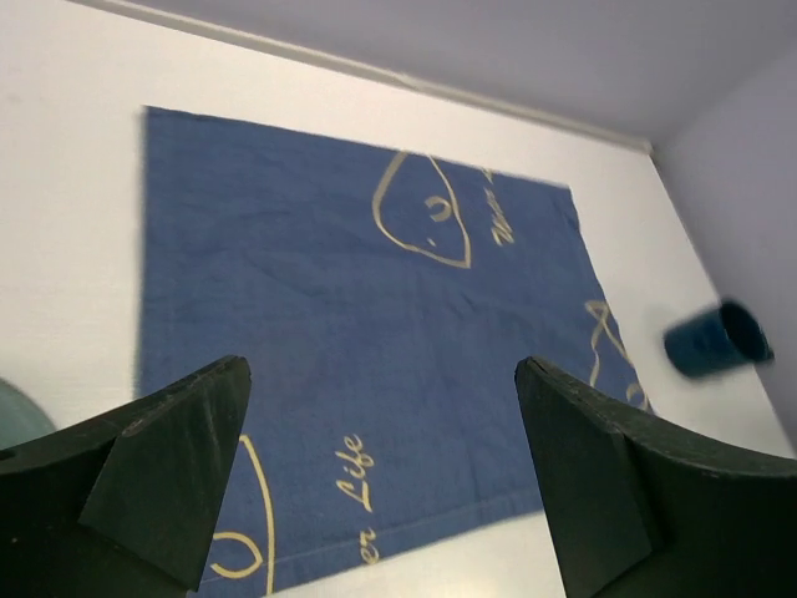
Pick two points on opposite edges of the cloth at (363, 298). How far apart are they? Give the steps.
Real size ≈ 41.7 cm
Opposite edges: (316, 136), (435, 540)
Apparent size = √((435 - 316)² + (540 - 136)²) = 421 px
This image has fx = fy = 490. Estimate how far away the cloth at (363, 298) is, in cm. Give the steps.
Depth = focal length × real size / apparent size = 490 × 41.7 / 421 = 48.5 cm
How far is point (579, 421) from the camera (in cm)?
9.7
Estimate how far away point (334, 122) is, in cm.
56.1
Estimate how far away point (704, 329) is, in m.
0.609
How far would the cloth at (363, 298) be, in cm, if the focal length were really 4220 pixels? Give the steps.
Depth = focal length × real size / apparent size = 4220 × 41.7 / 421 = 418.0 cm
